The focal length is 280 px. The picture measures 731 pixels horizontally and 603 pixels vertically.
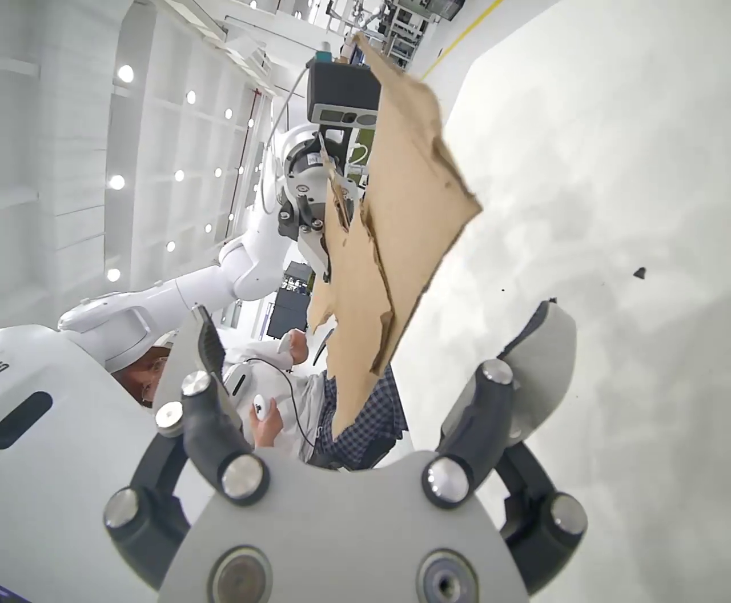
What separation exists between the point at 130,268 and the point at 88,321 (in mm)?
4967

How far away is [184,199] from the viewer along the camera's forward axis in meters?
4.91

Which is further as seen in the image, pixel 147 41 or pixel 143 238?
pixel 143 238

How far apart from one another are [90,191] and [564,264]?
504.5cm

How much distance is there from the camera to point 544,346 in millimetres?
76

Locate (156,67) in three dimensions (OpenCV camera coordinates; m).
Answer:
(-2.844, -3.077, 3.491)

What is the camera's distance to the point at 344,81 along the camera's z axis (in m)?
0.19

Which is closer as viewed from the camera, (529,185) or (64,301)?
(529,185)

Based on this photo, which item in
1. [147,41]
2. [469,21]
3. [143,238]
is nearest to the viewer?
[469,21]

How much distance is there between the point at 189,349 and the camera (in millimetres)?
97

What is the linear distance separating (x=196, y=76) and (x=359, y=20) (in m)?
2.80

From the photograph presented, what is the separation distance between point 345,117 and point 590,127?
22.0 centimetres

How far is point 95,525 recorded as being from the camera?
231 mm

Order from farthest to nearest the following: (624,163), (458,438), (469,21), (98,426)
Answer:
(469,21) > (98,426) > (624,163) > (458,438)

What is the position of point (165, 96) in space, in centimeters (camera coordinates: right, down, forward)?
(-290.9, -285.0, 380.6)

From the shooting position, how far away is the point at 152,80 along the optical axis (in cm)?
351.3

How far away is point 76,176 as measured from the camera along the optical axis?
10.245 feet

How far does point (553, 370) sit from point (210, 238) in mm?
6887

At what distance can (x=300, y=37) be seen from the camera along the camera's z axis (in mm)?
3749

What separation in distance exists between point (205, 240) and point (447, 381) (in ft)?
21.73

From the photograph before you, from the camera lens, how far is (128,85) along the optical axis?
334.5 centimetres

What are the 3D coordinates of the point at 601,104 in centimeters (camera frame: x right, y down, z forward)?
(21.3, -16.1, 21.8)
